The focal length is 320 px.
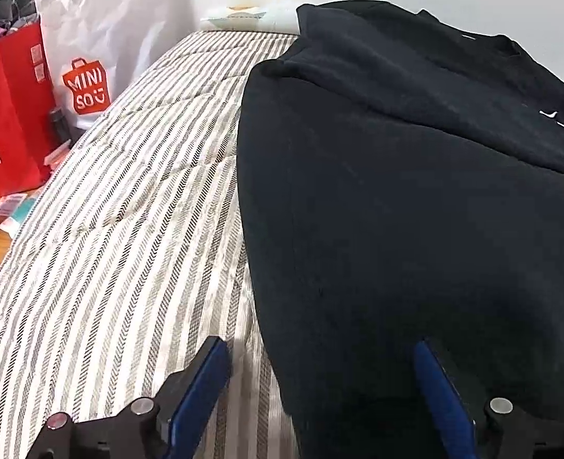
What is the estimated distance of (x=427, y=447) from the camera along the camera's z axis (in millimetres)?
88

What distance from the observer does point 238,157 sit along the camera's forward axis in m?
0.19

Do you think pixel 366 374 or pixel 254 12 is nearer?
pixel 366 374

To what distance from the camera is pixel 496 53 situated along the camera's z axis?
0.38m

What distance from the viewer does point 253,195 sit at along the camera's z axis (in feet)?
0.55

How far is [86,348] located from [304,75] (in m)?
0.26

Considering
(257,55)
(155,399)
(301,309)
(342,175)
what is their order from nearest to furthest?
(155,399) → (301,309) → (342,175) → (257,55)

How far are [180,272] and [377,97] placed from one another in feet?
0.66

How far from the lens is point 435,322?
0.12 m

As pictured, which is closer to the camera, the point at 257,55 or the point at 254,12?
the point at 257,55

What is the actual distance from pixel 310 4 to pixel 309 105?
315 mm

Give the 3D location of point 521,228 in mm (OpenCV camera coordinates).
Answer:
(139, -4, 150)

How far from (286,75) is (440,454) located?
11.45 inches

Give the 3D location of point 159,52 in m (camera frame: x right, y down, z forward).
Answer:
(-0.200, -0.280, 0.425)

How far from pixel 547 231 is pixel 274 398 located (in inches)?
7.25

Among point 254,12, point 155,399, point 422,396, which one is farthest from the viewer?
point 254,12

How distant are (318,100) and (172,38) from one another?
14.06 inches

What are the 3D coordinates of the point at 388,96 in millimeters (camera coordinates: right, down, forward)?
(84, -111, 238)

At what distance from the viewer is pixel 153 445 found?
0.199ft

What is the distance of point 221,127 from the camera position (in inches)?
9.18

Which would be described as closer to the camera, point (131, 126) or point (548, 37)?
point (131, 126)

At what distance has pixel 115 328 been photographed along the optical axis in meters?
0.12

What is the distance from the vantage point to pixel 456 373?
0.08 meters
